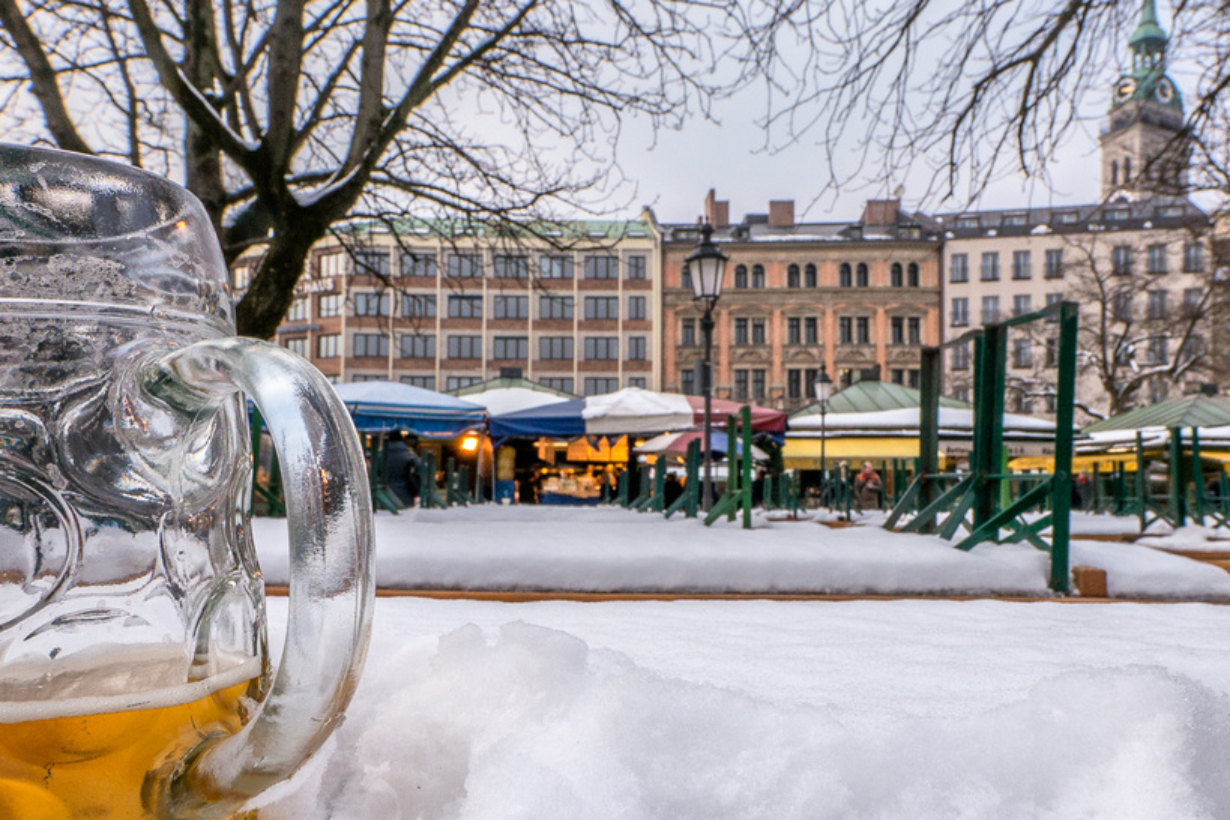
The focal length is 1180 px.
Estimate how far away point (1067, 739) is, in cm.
33.1
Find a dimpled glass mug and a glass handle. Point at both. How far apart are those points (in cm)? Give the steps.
Dimpled glass mug: at (23, 532), depth ≈ 31.1 cm
Glass handle: at (307, 575), depth ≈ 29.4 cm
Gap in the image plane ≈ 8.1 cm
Depth gap = 31.1 - 29.4 = 1.7 cm
Total distance = sqrt(gap in the image plane^2 + depth gap^2) = sqrt(8.1^2 + 1.7^2) = 8.3 cm
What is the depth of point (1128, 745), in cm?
32.5
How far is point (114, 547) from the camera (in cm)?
31.6
